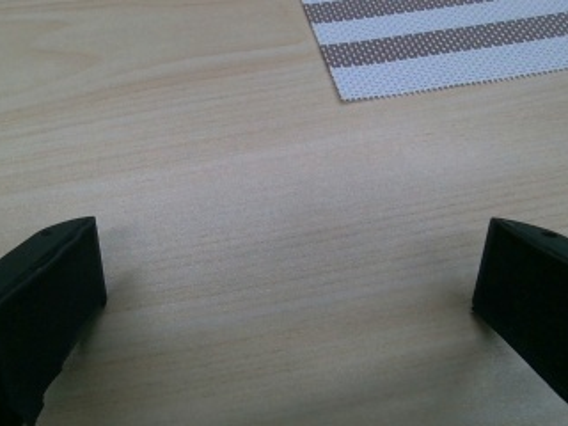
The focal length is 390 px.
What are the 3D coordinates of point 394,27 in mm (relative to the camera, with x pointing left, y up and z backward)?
(-40, 67, -142)

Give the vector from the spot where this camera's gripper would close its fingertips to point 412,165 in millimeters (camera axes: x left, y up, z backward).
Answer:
(-37, 21, -2)

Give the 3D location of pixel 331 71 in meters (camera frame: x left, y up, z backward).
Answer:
(-0.015, 0.047, -0.130)

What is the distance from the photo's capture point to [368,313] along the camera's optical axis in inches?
3.75

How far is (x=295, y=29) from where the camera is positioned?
0.458ft

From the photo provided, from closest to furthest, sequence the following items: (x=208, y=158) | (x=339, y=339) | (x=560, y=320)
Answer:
(x=560, y=320) < (x=339, y=339) < (x=208, y=158)

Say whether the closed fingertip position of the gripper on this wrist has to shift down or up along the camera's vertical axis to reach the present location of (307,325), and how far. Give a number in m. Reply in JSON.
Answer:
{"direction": "down", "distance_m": 0.019}

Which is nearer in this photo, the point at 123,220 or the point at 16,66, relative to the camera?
the point at 123,220

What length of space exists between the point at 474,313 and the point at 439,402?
0.92 inches

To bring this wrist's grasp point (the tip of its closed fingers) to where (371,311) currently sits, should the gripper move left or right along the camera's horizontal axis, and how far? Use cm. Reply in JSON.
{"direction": "right", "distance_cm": 2.1}

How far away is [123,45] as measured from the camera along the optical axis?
132 millimetres

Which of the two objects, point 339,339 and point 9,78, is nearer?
point 339,339

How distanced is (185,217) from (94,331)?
3.6 centimetres

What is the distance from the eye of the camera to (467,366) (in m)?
0.091

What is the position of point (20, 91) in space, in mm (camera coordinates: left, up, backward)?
(87, 40, -120)

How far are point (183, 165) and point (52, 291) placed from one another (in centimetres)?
5.5

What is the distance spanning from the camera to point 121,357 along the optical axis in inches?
3.41

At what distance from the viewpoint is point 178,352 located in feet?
0.289

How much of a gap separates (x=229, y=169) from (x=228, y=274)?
0.032 m

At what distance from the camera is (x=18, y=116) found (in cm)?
11.6

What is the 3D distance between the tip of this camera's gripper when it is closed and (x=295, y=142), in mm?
29

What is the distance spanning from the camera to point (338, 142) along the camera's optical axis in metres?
0.118

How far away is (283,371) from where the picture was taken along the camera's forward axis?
8.8cm

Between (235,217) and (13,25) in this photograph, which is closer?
(235,217)

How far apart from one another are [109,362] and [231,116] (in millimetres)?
77

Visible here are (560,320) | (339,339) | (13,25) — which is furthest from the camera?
(13,25)
